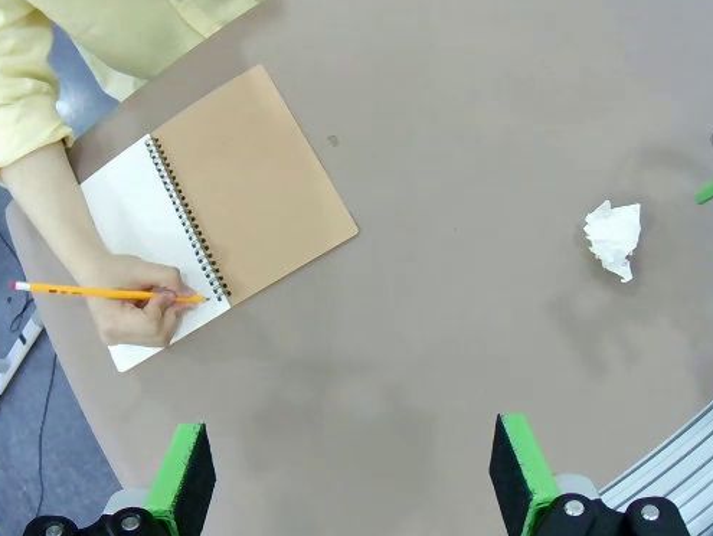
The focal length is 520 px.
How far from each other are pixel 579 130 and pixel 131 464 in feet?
1.827

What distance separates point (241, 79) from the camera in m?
0.506

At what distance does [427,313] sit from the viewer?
45.5 centimetres

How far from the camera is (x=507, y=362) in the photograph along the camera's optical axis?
440 millimetres

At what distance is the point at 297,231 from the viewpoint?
1.573 ft

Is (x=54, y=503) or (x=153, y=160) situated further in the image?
(x=54, y=503)

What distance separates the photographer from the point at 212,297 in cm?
48.2

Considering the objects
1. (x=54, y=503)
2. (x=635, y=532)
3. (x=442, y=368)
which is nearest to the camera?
(x=635, y=532)

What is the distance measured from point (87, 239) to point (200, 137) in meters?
0.155

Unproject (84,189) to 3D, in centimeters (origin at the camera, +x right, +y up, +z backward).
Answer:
(-30.1, 8.8, -52.0)

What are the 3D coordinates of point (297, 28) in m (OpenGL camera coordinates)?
(-0.059, 0.251, -0.505)

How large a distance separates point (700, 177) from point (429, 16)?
0.314m

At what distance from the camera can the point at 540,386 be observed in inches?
17.04

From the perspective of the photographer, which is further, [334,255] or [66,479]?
[66,479]

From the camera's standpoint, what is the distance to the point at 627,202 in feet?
1.435

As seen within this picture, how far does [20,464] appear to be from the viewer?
150.4 cm

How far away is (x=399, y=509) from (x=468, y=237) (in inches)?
9.99

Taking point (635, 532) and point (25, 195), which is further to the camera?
point (25, 195)

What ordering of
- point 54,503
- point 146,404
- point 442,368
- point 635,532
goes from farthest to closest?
point 54,503 → point 146,404 → point 442,368 → point 635,532

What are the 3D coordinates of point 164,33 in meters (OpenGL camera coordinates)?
(-0.217, 0.270, -0.529)

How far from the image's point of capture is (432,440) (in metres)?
0.442

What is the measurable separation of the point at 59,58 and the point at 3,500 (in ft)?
5.548

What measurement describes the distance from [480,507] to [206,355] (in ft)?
0.964
